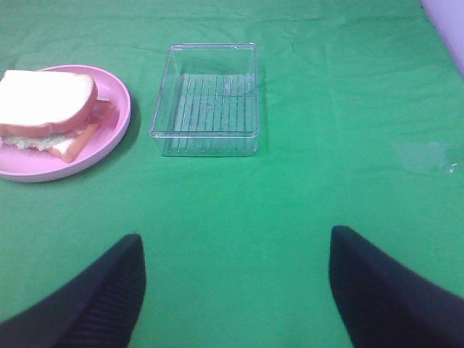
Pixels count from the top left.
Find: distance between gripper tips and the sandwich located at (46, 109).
It measures 16.1 inches.
